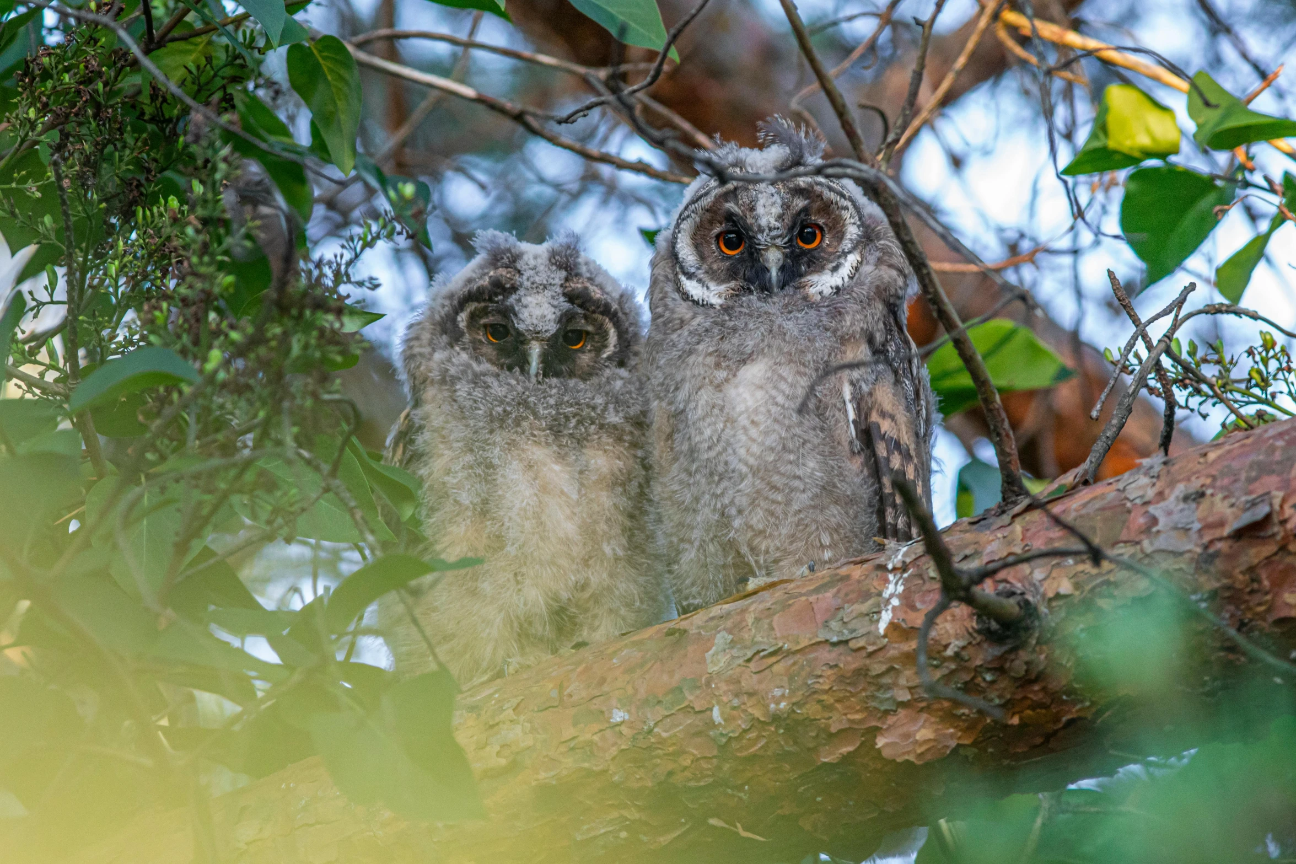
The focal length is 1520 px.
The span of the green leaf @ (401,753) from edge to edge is 0.054m.
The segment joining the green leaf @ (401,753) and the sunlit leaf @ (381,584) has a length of 0.066m.
